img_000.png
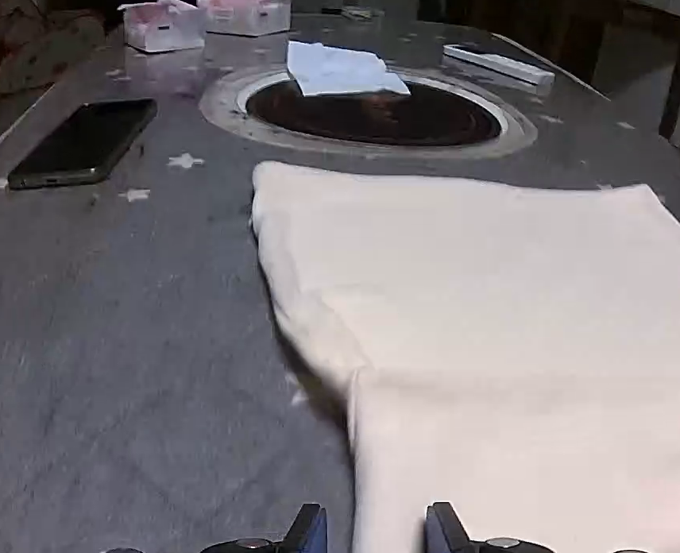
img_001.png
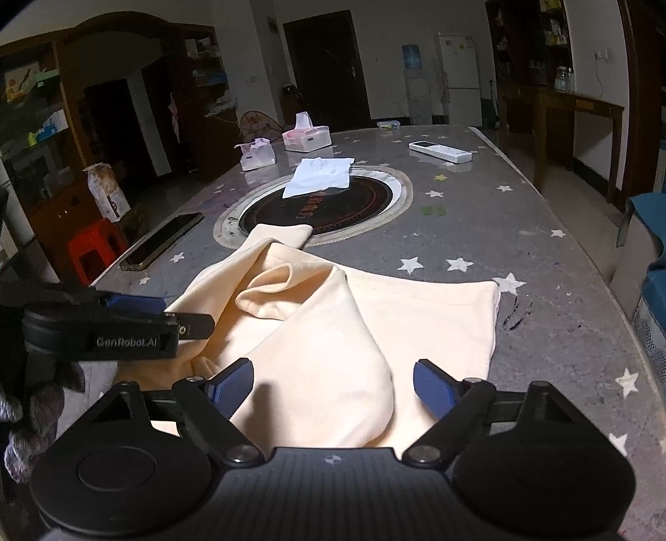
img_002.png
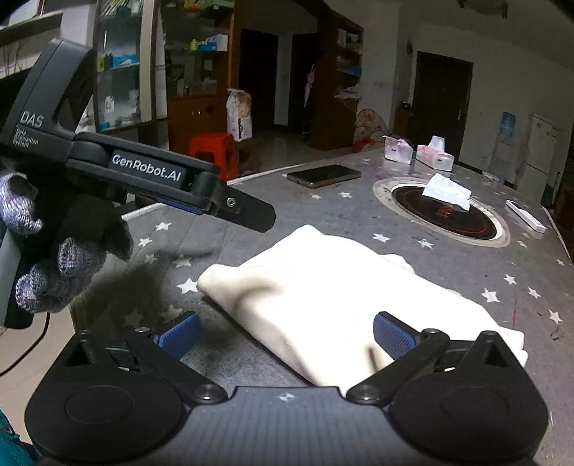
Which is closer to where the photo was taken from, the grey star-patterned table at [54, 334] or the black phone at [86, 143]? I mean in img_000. The grey star-patterned table
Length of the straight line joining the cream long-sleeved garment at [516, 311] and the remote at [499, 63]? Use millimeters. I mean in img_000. Approx. 572 mm
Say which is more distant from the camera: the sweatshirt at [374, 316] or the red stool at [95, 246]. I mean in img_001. The red stool
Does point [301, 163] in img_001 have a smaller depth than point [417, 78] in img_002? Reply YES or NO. YES
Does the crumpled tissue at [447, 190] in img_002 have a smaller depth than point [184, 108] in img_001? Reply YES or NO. YES
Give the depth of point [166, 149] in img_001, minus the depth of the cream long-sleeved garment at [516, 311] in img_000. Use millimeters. 3747 mm
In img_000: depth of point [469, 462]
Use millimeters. Approx. 185 mm
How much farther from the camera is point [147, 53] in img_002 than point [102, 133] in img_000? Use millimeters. 772 mm
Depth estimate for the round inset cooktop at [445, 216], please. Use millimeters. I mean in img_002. Approx. 452 mm
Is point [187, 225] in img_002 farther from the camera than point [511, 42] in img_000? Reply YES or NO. NO
